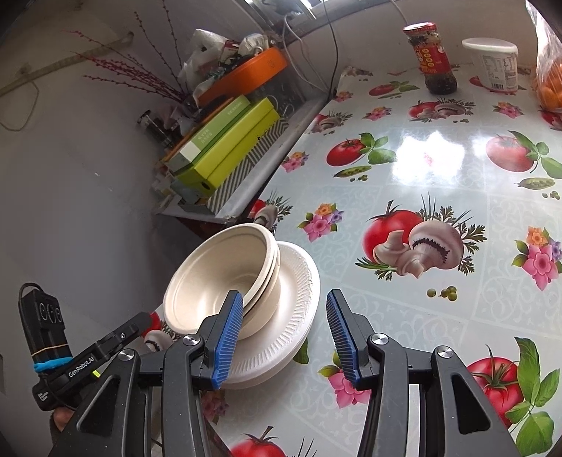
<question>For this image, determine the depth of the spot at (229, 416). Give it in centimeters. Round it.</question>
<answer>17 centimeters.</answer>
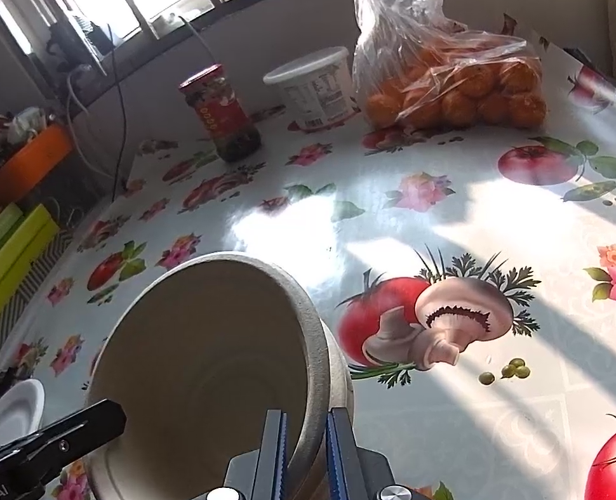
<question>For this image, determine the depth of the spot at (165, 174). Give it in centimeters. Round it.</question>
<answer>67 centimeters.</answer>
